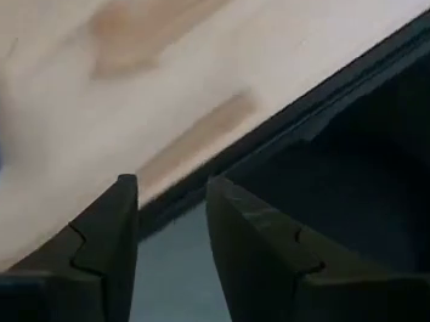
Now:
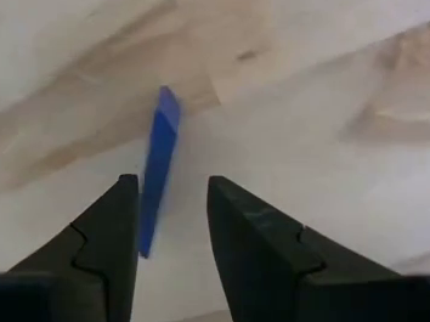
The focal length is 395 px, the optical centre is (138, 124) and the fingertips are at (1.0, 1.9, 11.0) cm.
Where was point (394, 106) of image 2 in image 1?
[113, 54]
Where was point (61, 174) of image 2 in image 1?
out of view
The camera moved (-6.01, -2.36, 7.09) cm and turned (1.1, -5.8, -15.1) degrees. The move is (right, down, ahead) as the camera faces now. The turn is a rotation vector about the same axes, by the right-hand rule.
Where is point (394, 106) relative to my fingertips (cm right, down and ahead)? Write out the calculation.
Same point in image 1: (113, 54)
Lens distortion: small
With the camera's turn undone = (113, 54) rotated by (-1.1, 5.8, 15.1) degrees = (171, 63)
Disparity in x = 171 - 394 = -223 px
Pixels from centre = 171 - 138 = 33 px
Depth = (focal length * move right - pixels from centre * move ahead) / disparity = (395 * (-6.01) - 33 * 7.09) / (-223) = (-2373.95 - 233.97) / (-223) = -2607.92 / (-223) = 11.7 cm
Right of the camera = (x - centre x) * depth / focal length = (394 - 138) * 11.7 / 395 = 7.6 cm
Down from the camera = (y - centre y) * depth / focal length = (106 - 124) * 11.7 / 395 = -0.5 cm
From the fingertips = (right, down, depth) - fingertips = (7.6, -0.5, 11.7) - (1.0, 1.9, 11.0) = (6.6, -2.4, 0.7) cm
Between the fingers? no
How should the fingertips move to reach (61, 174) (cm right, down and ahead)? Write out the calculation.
Same point in image 1: out of view, so can't triangulate
Estimated depth ~ 13.9 cm
Right of the camera = (x - centre x) * depth / focal length = (61 - 138) * 13.9 / 395 = -2.7 cm
Down from the camera = (y - centre y) * depth / focal length = (174 - 124) * 13.9 / 395 = 1.8 cm
From the fingertips = (right, down, depth) - fingertips = (-2.7, 1.8, 13.9) - (1.0, 1.9, 11.0) = (-3.7, -0.1, 2.9) cm
Between the fingers? no
